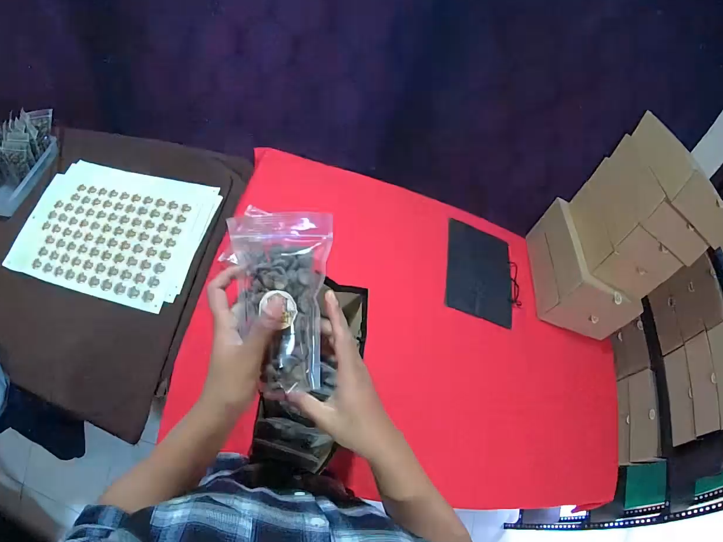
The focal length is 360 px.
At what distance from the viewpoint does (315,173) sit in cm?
94.2

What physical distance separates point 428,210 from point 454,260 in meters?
0.157

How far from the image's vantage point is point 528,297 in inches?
38.74

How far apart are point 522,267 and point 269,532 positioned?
3.295 feet

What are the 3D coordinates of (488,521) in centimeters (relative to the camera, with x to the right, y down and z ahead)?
(68.3, 115.5, 134.7)

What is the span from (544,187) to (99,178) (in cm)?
131.7

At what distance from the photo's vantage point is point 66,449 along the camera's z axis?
773mm

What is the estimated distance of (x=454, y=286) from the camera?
0.902 meters

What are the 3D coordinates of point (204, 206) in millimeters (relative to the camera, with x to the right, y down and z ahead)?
(-396, -173, 853)

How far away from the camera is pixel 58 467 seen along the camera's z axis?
978 millimetres

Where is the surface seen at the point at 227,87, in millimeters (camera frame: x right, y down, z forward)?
(-313, -473, 780)

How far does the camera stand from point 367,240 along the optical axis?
869 mm

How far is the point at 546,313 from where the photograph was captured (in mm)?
923

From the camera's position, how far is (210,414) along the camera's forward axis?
11.06 inches

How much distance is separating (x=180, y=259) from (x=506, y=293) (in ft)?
2.799

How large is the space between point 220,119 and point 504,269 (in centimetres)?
88.7

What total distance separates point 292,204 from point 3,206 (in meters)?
0.839

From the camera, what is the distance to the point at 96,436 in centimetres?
108.1
